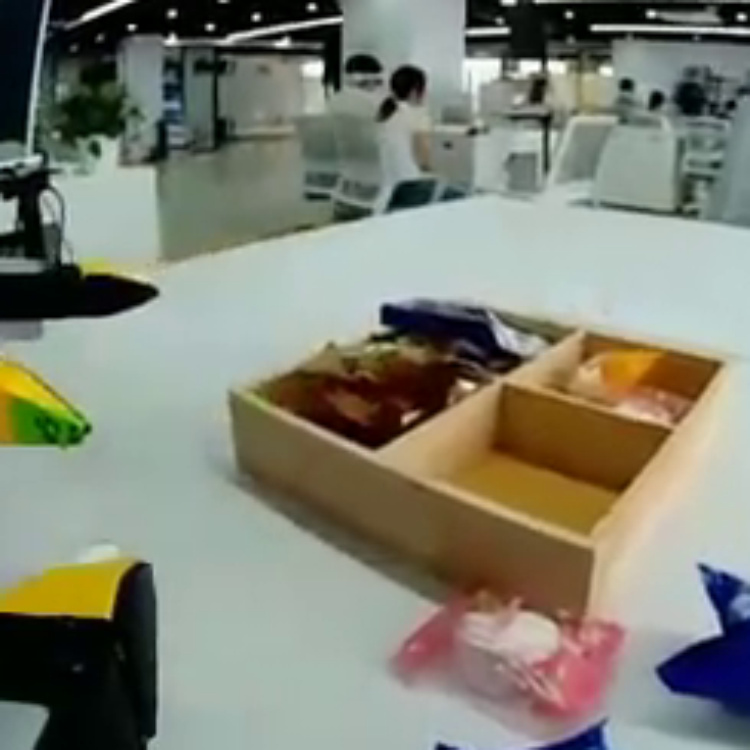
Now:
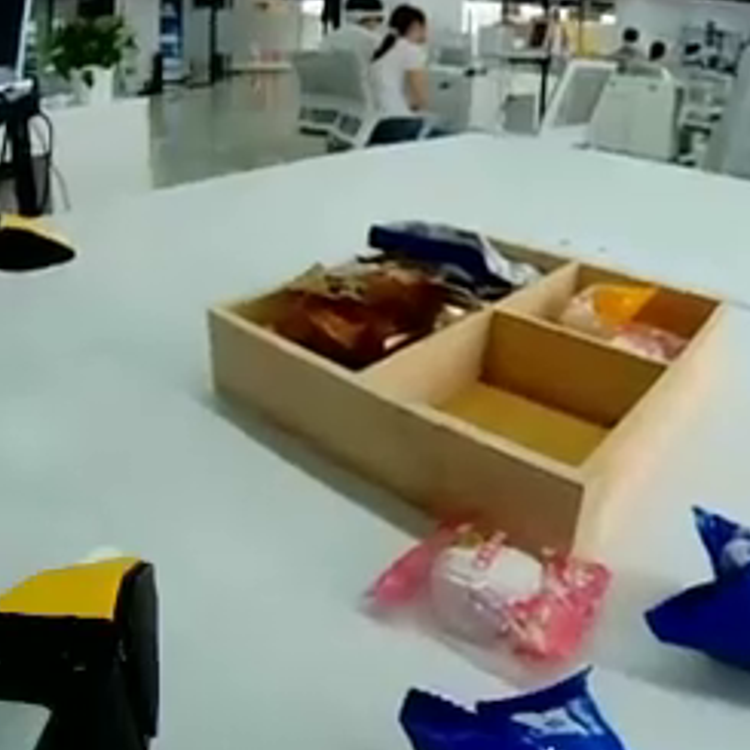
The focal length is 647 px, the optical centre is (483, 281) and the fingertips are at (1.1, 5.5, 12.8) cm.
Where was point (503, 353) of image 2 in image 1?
[514, 424]
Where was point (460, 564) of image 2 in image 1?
[480, 629]
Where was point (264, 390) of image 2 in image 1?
[286, 469]
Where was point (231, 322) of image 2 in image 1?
[251, 404]
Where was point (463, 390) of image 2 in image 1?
[477, 462]
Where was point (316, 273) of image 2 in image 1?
[331, 354]
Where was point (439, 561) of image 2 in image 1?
[460, 626]
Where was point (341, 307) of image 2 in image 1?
[357, 387]
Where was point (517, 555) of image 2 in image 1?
[534, 618]
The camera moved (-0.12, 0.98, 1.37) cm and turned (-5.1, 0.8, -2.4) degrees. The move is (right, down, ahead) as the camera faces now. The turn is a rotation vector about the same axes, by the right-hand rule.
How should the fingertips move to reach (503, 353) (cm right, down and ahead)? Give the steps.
Match in image 1: (514, 424)
Lens distortion: too large to triangulate
Depth ≈ 32.4 cm
Right of the camera = (x − centre x) × depth / focal length = (503 − 483) × 32.4 / 647 = 1.0 cm
Down from the camera = (y − centre y) × depth / focal length = (353 − 281) × 32.4 / 647 = 3.6 cm
Offset = (right, down, depth) − fingertips = (1.0, 3.6, 32.4) − (1.1, 5.5, 12.8) = (-0.1, -1.9, 19.6) cm
Between the fingers? no
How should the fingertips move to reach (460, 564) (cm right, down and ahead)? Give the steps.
Match in image 1: (480, 629)
Lens distortion: too large to triangulate
Depth ≈ 19.5 cm
Right of the camera ≈ -0.7 cm
Down from the camera ≈ 9.2 cm
Offset = (right, down, depth) − fingertips = (-0.7, 9.2, 19.5) − (1.1, 5.5, 12.8) = (-1.8, 3.7, 6.7) cm
Between the fingers? no
